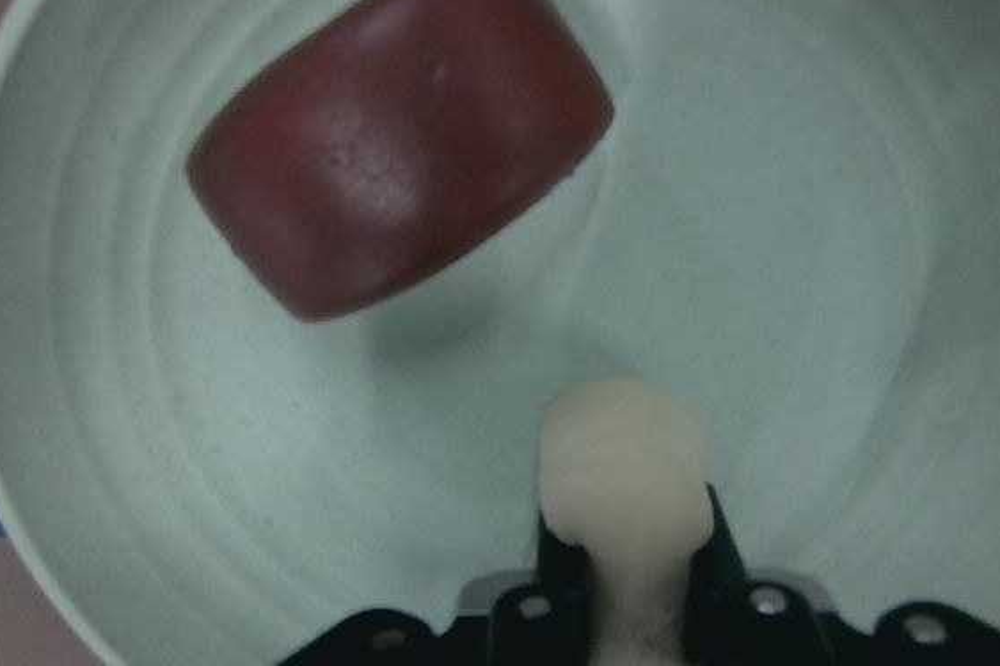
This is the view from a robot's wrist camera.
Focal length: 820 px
<question>What is the maximum extent of the dark reddish-brown bun at pixel (396, 153)? Reply in plain English.</question>
<answer>I make the dark reddish-brown bun at pixel (396, 153) about 5.8 cm.</answer>
<question>Looking at the dark reddish-brown bun at pixel (396, 153), how wide is it? Reply in plain English.</question>
<answer>The dark reddish-brown bun at pixel (396, 153): about 3.6 cm.</answer>
<question>Tell me which of the dark reddish-brown bun at pixel (396, 153) and the cream-white bun at pixel (619, 462) sits nearer to the lens. Reply in plain English.</question>
<answer>The dark reddish-brown bun is nearer the lens.</answer>
<question>Give the depth of the pale green plate relative to the camera. Reply in plain English.</question>
<answer>Depth: 15.3 cm.</answer>
